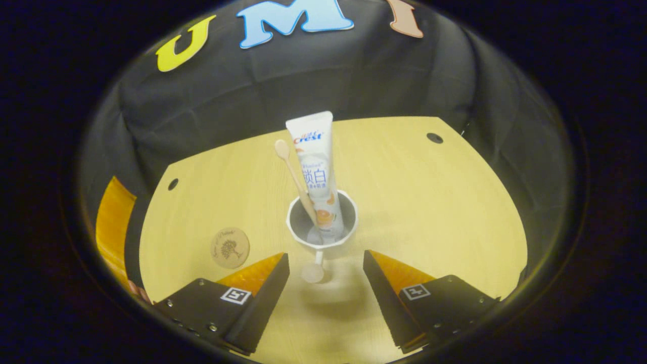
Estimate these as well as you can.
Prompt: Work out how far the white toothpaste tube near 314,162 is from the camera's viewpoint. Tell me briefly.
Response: The camera is 134 millimeters from the white toothpaste tube near 314,162.

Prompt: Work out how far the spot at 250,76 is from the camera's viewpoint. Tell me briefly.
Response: The camera is 355 millimeters from the spot at 250,76.

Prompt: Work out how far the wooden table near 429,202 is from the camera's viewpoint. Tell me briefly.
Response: The camera is 259 millimeters from the wooden table near 429,202.

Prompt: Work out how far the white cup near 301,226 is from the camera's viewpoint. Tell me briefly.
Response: The camera is 201 millimeters from the white cup near 301,226.

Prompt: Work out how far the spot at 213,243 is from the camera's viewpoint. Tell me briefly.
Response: The camera is 244 millimeters from the spot at 213,243.

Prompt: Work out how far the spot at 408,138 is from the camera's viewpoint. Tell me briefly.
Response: The camera is 392 millimeters from the spot at 408,138.

